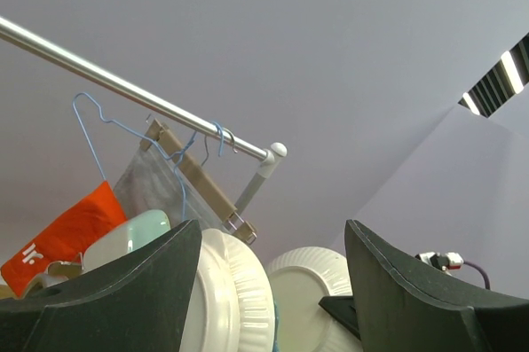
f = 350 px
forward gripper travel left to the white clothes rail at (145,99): 26.4 cm
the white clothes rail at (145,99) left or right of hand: left
